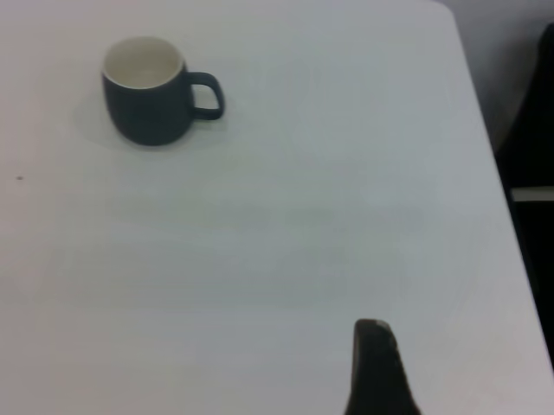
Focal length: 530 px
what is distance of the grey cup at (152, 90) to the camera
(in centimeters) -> I'd say 52.1 cm.
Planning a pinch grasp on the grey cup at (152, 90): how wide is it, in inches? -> Something like 3.8 in.
